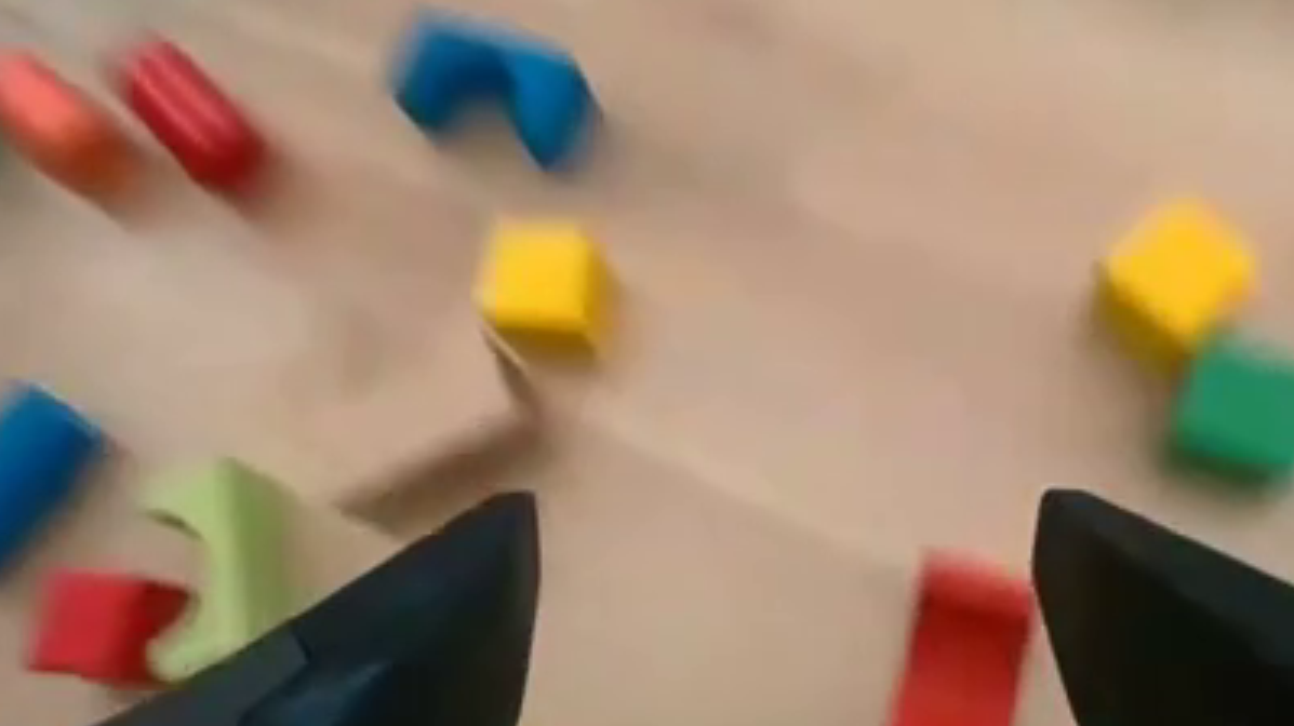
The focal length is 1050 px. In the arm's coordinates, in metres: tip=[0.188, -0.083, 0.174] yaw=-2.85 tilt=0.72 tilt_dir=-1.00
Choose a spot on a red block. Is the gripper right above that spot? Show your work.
Red block: at (958, 691)
Going straight down, the gripper lands at: (904, 654)
Error right in the image ≈ 0.013 m
Error up in the image ≈ -0.010 m
Image right, in the arm's axes = (cos(yaw), sin(yaw)) = (cos(-2.85), sin(-2.85)) = (-0.958, -0.287)
Image up, in the arm's axes = (-sin(yaw), cos(yaw)) = (0.287, -0.958)
Move = error right · image right + error up · image up = 0.013 · (-0.958, -0.287) + (-0.010) · (0.287, -0.958) = (-0.015, 0.006) m
New position = tip + move = (0.188, -0.083) + (-0.015, 0.006) = (0.173, -0.077) m
Length of the move = √((-0.015)² + 0.006²) = 0.016 m
Lined up (within 0.02 m)? 0.016 < 0.02, so yes
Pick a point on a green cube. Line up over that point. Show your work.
Green cube: at (1250, 406)
Going straight down, the gripper lands at: (904, 654)
Error right in the image ≈ 0.089 m
Error up in the image ≈ 0.058 m
Image right, in the arm's axes = (cos(yaw), sin(yaw)) = (cos(-2.85), sin(-2.85)) = (-0.958, -0.287)
Image up, in the arm's axes = (-sin(yaw), cos(yaw)) = (0.287, -0.958)
Move = error right · image right + error up · image up = 0.089 · (-0.958, -0.287) + 0.058 · (0.287, -0.958) = (-0.069, -0.081) m
New position = tip + move = (0.188, -0.083) + (-0.069, -0.081) = (0.119, -0.164) m
Length of the move = √((-0.069)² + (-0.081)²) = 0.106 m
Lined up to begin with (within 0.02 m)? 0.106 ≥ 0.02, so no
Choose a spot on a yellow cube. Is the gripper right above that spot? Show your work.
Yellow cube: at (1182, 273)
Going straight down, the gripper lands at: (904, 654)
Error right in the image ≈ 0.079 m
Error up in the image ≈ 0.096 m
Image right, in the arm's axes = (cos(yaw), sin(yaw)) = (cos(-2.85), sin(-2.85)) = (-0.958, -0.287)
Image up, in the arm's axes = (-sin(yaw), cos(yaw)) = (0.287, -0.958)
Move = error right · image right + error up · image up = 0.079 · (-0.958, -0.287) + 0.096 · (0.287, -0.958) = (-0.048, -0.115) m
New position = tip + move = (0.188, -0.083) + (-0.048, -0.115) = (0.140, -0.198) m
Length of the move = √((-0.048)² + (-0.115)²) = 0.125 m
Lined up (within 0.02 m)? 0.125 ≥ 0.02, so no
